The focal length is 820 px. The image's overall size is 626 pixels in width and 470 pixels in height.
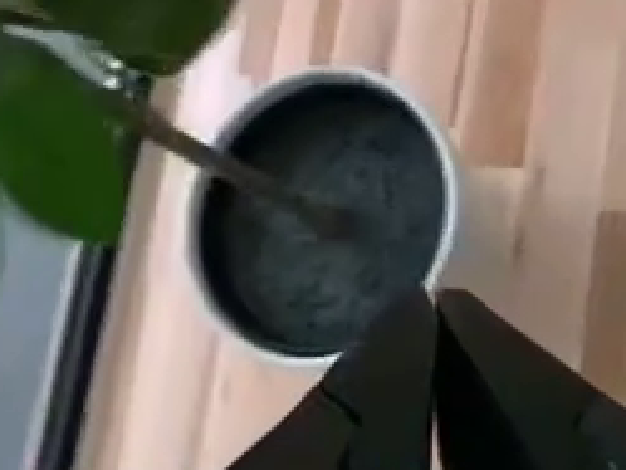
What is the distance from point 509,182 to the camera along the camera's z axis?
1.471 feet

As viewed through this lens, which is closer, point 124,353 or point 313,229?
point 313,229

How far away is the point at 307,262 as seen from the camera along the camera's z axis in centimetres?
36.8

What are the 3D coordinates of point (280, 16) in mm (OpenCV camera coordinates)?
(-21, -147, 542)

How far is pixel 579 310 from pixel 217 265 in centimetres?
18.9

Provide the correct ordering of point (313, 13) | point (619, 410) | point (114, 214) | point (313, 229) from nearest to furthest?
point (619, 410) < point (114, 214) < point (313, 229) < point (313, 13)

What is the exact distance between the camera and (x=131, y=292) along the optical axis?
565 mm

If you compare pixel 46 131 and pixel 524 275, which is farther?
pixel 524 275

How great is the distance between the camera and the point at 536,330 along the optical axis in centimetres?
43.0

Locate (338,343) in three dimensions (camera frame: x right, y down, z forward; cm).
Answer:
(1.2, 4.6, 35.4)

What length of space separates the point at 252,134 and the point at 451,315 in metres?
0.29

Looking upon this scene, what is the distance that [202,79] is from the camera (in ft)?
1.86

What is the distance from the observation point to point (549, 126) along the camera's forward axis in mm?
441

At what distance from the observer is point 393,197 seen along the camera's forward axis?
13.89 inches

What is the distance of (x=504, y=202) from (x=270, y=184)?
177mm

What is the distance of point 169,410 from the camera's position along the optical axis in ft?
1.76

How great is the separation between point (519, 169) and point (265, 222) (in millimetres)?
155

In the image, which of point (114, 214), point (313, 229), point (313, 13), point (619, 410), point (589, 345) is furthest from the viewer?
point (313, 13)

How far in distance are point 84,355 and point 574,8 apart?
38.3 centimetres

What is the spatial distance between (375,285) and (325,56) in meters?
0.22

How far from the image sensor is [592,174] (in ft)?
1.40

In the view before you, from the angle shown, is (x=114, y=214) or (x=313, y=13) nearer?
(x=114, y=214)

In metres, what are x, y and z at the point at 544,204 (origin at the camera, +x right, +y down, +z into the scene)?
(0.127, -0.017, 0.437)
